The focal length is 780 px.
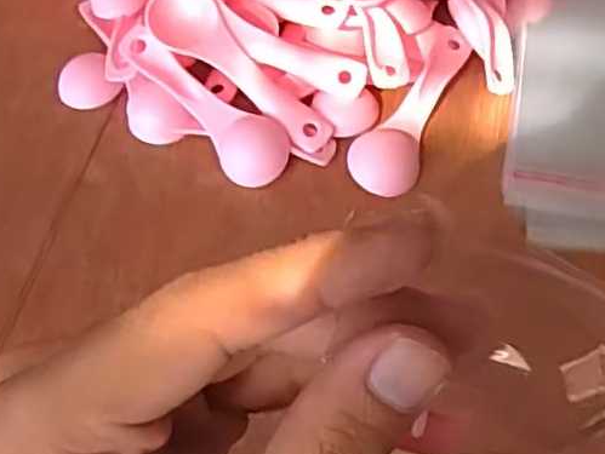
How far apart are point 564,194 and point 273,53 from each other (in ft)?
0.529

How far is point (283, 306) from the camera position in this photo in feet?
0.423

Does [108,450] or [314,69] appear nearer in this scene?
[108,450]

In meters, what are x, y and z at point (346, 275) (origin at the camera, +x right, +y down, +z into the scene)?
(0.007, 0.008, 0.129)

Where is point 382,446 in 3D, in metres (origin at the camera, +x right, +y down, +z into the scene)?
(0.014, 0.038, 0.136)

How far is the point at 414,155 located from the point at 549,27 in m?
0.124

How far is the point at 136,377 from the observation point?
0.415ft

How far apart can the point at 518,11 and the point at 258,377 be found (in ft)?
1.154

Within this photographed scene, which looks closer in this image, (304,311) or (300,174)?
(304,311)

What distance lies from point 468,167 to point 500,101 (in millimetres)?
48

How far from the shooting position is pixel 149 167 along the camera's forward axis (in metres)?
0.417

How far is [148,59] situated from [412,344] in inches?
12.70

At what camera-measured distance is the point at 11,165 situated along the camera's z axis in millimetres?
428

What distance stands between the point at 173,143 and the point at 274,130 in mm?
57

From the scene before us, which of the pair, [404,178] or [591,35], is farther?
[591,35]

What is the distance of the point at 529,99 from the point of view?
40.4 cm

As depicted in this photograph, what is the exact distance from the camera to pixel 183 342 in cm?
12.8

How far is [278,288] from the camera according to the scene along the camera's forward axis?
12.8 centimetres

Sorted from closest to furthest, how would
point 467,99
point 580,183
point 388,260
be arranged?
1. point 388,260
2. point 580,183
3. point 467,99

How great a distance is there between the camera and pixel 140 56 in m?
0.424

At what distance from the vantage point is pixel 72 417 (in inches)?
4.94

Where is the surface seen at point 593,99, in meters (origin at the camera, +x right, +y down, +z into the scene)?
(0.153, -0.067, 0.401)

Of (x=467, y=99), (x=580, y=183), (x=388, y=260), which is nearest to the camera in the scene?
(x=388, y=260)
